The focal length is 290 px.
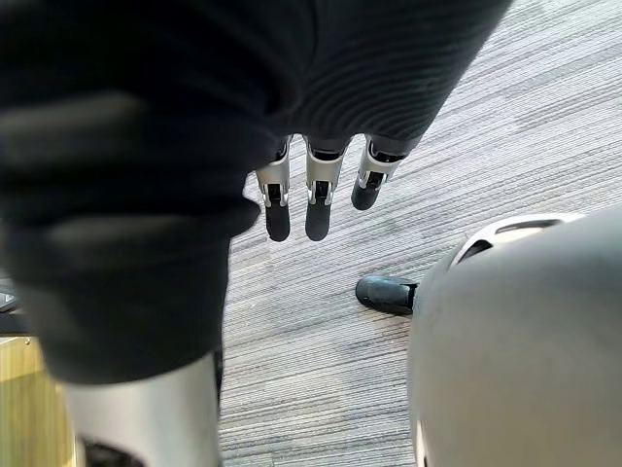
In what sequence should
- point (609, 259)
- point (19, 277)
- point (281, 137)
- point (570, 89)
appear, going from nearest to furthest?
point (19, 277), point (281, 137), point (609, 259), point (570, 89)

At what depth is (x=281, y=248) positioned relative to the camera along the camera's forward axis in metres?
0.633

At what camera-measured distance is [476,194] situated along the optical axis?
51.9 centimetres

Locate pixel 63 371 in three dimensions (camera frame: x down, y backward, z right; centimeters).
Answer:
(2.0, -4.7, -3.9)

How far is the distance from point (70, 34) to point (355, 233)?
564mm

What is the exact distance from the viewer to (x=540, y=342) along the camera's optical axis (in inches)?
4.45

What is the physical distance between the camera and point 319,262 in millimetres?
597

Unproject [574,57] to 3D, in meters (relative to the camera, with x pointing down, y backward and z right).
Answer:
(-0.334, -0.504, 0.481)

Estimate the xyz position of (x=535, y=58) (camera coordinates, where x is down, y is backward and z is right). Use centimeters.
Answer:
(-34.4, -52.8, 42.5)

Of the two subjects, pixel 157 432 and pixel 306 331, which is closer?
pixel 157 432

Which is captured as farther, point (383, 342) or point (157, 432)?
point (383, 342)

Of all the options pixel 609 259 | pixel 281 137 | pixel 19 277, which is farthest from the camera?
pixel 609 259

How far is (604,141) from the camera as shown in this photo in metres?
0.465

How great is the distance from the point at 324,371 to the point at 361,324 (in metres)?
0.113

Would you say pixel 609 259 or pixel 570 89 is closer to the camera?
pixel 609 259

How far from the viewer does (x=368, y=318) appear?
1.783 ft

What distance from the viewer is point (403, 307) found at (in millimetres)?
505

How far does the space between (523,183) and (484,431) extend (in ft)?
1.669

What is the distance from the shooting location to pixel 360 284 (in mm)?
548

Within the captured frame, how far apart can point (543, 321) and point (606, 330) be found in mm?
21

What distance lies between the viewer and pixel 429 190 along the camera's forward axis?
0.549 metres

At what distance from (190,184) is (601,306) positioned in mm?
137

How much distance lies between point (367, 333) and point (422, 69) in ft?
1.728
